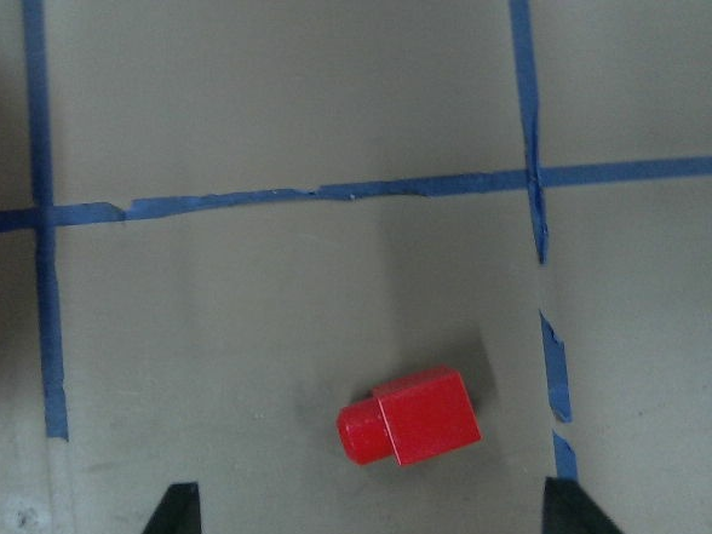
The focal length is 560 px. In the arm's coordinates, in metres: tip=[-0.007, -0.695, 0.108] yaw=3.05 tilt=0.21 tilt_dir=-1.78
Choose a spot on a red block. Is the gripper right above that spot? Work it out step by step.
Red block: at (417, 417)
Spot straight below the gripper: (350, 443)
Offset right in the image ≈ 0.028 m
Offset up in the image ≈ 0.012 m
Image right, in the arm's axes = (cos(yaw), sin(yaw)) = (cos(3.05), sin(3.05)) = (-0.996, 0.091)
Image up, in the arm's axes = (-sin(yaw), cos(yaw)) = (-0.091, -0.996)
Move = offset right · image right + offset up · image up = 0.028 · (-0.996, 0.091) + 0.012 · (-0.091, -0.996) = (-0.029, -0.009) m
New position = tip + move = (-0.007, -0.695) + (-0.029, -0.009) = (-0.036, -0.704) m
Distance to move = √((-0.029)² + (-0.009)²) = 0.030 m
Lined up (within 0.02 m)? 0.030 ≥ 0.02, so no
